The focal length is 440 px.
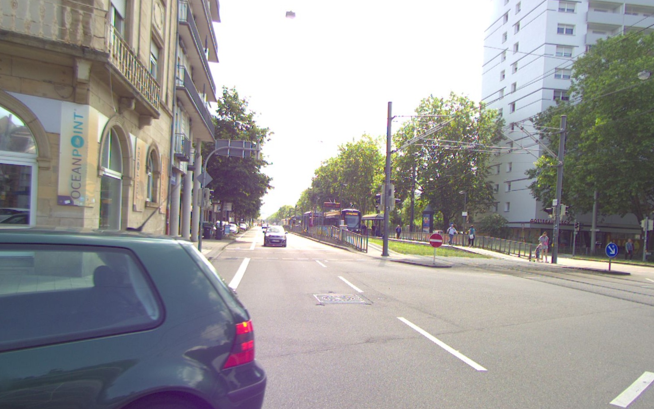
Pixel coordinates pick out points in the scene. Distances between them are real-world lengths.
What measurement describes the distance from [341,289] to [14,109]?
320 inches

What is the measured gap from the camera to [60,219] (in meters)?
9.42

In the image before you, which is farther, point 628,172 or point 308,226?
point 308,226

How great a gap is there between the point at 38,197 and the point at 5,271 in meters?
8.69

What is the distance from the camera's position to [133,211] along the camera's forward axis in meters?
13.7

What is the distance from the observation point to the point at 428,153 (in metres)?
64.6

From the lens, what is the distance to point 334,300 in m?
8.84

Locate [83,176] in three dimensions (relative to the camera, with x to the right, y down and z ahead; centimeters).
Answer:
(-555, -61, 969)

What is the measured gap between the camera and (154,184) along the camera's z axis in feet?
53.7

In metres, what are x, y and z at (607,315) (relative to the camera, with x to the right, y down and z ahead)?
(5.13, 1.97, 8.20)

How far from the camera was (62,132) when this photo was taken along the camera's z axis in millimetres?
9451

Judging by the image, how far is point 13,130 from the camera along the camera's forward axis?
29.8 feet

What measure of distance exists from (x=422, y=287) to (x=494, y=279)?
10.9 feet

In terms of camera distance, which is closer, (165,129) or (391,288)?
(391,288)

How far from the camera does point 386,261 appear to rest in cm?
1809

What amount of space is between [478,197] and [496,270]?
50.5 metres

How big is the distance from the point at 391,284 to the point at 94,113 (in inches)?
332

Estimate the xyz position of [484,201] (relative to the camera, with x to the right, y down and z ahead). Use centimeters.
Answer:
(2270, -32, 6452)

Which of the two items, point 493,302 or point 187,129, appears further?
point 187,129

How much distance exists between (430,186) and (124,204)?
5636 cm

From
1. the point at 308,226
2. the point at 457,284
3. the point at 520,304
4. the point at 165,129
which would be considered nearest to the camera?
the point at 520,304

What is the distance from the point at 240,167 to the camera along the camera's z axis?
3782 centimetres

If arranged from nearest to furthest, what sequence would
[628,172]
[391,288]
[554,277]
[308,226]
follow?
[391,288] → [554,277] → [628,172] → [308,226]
